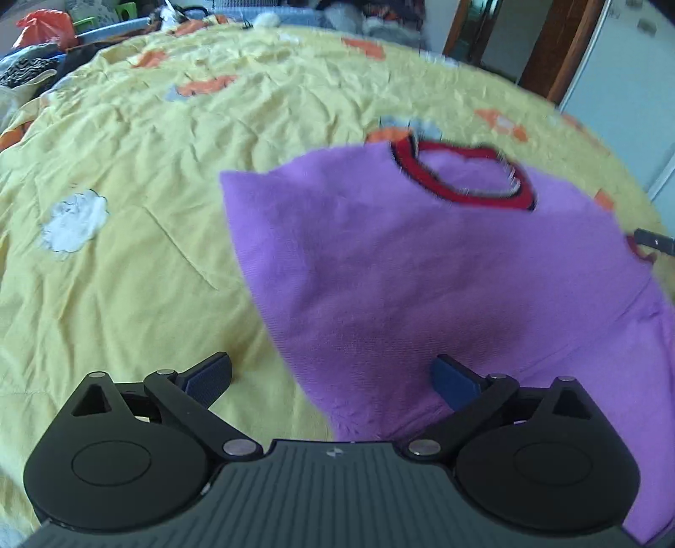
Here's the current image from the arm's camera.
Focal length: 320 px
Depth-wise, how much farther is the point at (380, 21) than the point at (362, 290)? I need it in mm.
Approx. 1261 mm.
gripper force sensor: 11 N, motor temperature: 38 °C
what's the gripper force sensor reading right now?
11 N
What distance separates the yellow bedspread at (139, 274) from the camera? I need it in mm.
Approx. 172 mm.
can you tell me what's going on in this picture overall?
a purple garment with a dark red and black trimmed neckline is lying on a yellow patterned bedspread, partly folded over. the black gripper's two fingers show at the bottom of the view. there's some clutter along the far edge of the bed, and a doorway in the background.
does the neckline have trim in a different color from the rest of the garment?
yes, it's dark red and black
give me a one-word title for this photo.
laundry
